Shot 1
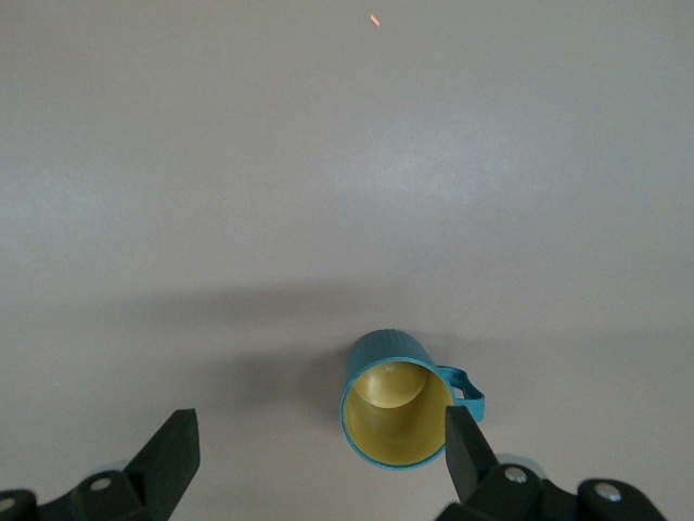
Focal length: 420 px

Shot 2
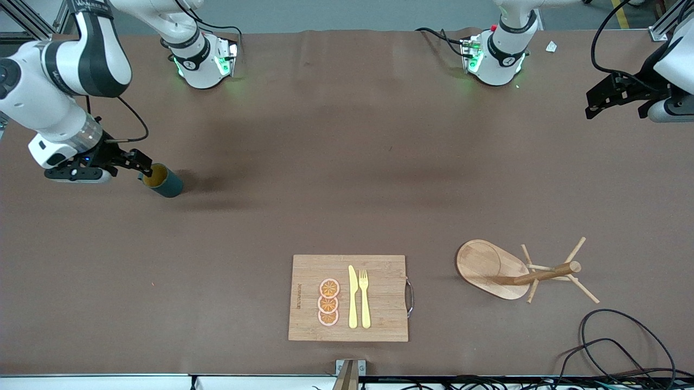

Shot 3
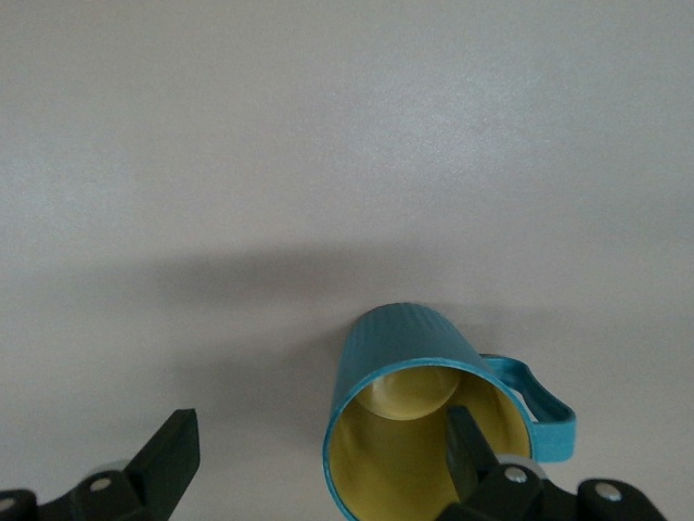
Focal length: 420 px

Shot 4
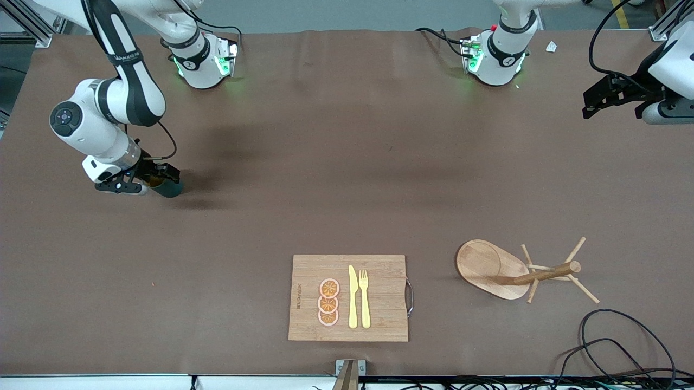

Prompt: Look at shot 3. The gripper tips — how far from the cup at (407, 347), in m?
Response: around 0.043 m

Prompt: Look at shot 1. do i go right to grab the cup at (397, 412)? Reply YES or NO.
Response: YES

